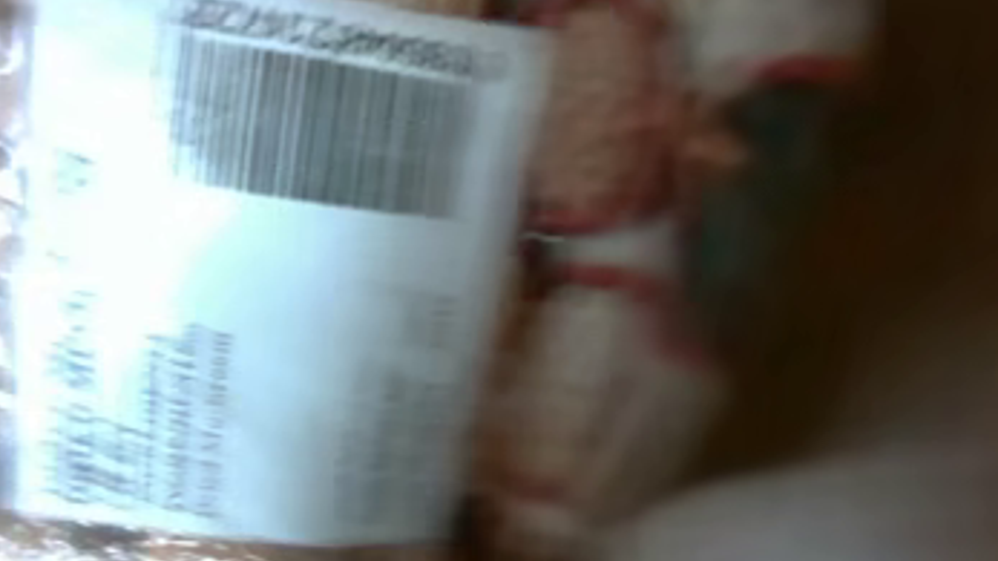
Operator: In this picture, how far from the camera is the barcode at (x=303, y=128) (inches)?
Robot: 3.3 in
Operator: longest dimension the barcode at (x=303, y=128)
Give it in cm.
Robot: 2.6 cm
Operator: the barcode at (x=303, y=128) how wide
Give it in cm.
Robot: 1.3 cm
